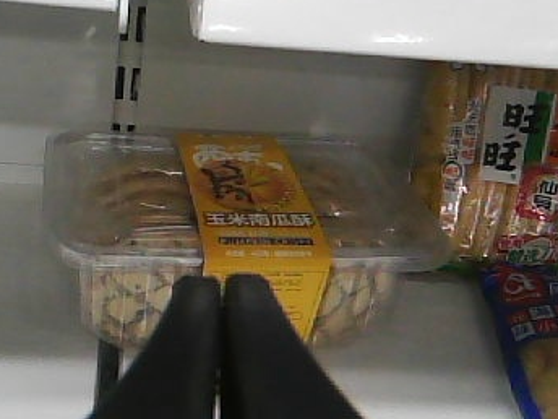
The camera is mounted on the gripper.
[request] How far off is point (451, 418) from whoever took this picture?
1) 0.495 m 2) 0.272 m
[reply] 1)
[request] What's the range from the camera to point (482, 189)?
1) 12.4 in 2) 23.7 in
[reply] 2)
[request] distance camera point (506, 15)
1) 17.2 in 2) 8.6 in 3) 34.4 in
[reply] 2)
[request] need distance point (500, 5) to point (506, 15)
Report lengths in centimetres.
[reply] 0.3 cm
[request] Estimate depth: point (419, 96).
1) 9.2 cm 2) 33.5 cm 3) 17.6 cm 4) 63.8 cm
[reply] 4)
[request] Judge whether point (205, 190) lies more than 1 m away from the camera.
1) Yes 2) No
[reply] 2)
